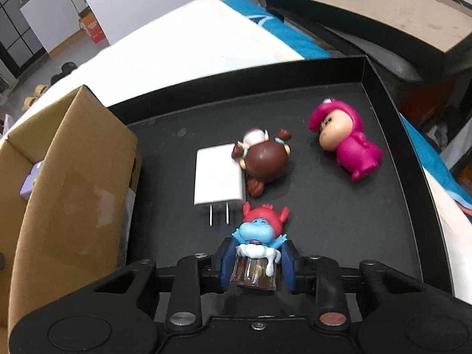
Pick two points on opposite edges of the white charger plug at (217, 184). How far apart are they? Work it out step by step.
Physical span: about 3.7 cm
Endpoints: (194, 186), (244, 183)
Span in pixels = sqrt((244 - 194)^2 + (186 - 183)^2) = 50 px
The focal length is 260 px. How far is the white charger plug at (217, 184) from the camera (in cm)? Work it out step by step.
Distance from the camera = focal length * physical span / span in pixels = 260 * 3.7 / 50 = 19.2 cm
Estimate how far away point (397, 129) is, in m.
0.17
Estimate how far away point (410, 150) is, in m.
0.15
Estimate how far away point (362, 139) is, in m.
0.16
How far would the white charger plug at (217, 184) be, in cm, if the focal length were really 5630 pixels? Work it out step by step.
Distance from the camera = focal length * physical span / span in pixels = 5630 * 3.7 / 50 = 416.6 cm
